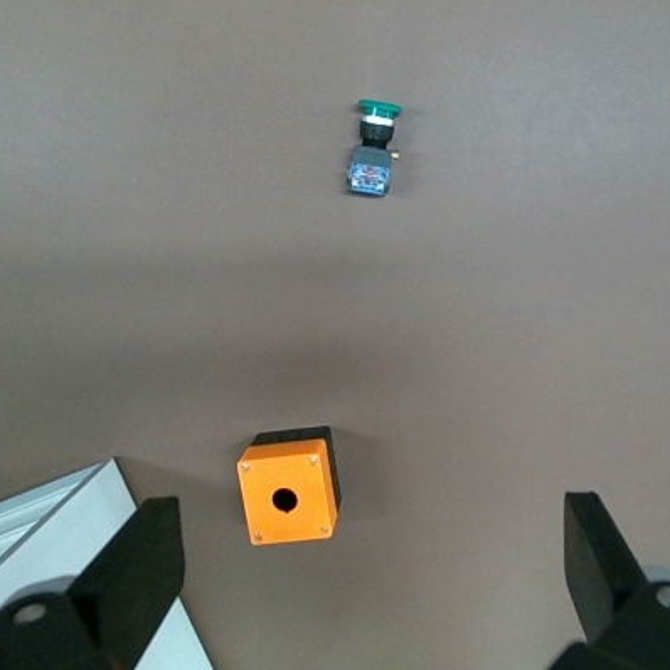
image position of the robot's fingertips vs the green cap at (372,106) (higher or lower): lower
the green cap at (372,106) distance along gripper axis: 411 millimetres
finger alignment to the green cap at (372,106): 23 millimetres left, 151 millimetres up
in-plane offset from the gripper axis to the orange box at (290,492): 96 millimetres left, 183 millimetres down
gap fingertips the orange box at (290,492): 440 millimetres
